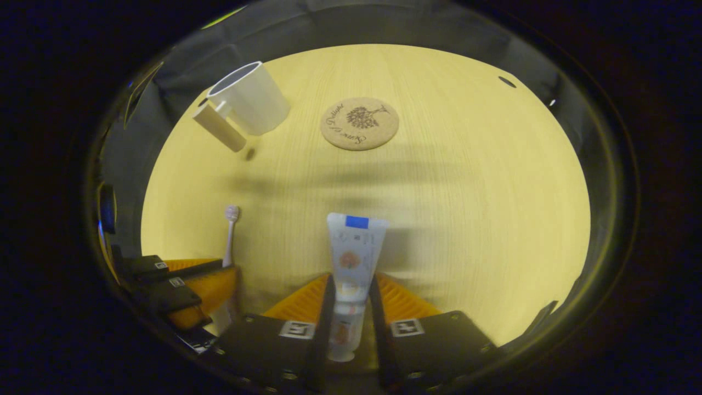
(1) Determine whether the point at [358, 166] is positioned at a distance of less than 80mm from the camera.
Solution: no
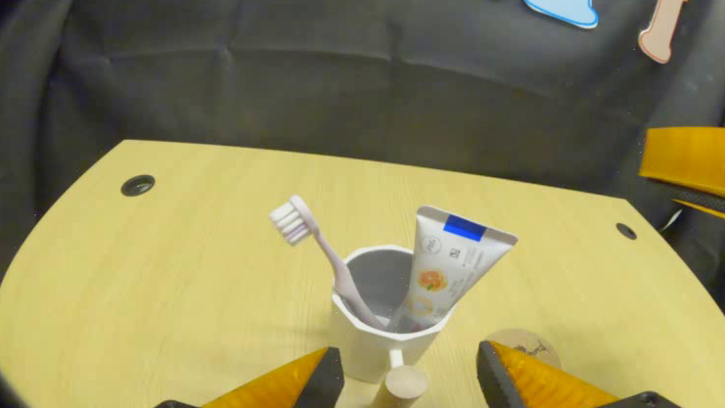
(2) Determine whether the point at [291, 375] is positioned at a distance of less than 50mm from the camera.
Solution: no
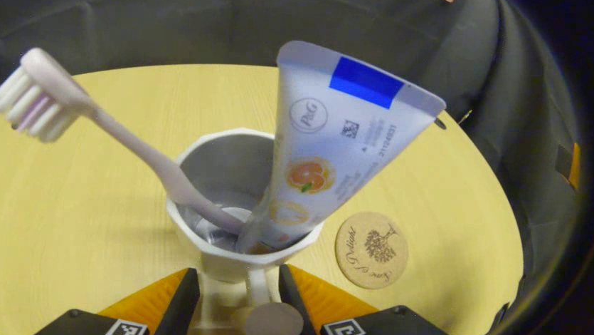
(3) Determine whether the point at [195, 197] is positioned at a distance of less than 50mm from the camera.
Solution: no
